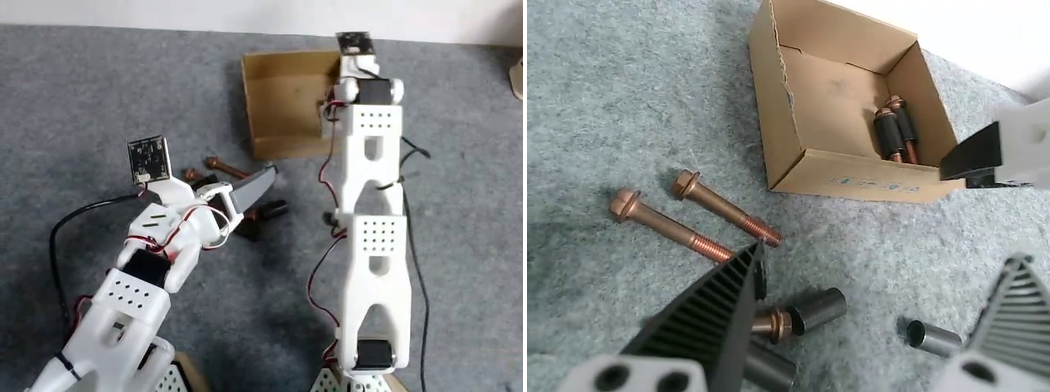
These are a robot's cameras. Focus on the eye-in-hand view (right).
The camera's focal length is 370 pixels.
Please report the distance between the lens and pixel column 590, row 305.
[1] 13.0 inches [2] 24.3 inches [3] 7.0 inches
[3]

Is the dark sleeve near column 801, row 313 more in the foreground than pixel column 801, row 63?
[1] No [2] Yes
[2]

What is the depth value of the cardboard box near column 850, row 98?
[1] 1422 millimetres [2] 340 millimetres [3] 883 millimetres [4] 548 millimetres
[2]

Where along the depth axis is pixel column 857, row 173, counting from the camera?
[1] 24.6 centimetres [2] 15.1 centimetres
[1]

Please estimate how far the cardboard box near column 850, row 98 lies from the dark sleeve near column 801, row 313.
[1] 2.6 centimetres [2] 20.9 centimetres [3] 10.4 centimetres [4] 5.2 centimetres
[2]

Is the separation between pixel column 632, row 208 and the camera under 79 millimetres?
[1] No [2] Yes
[1]

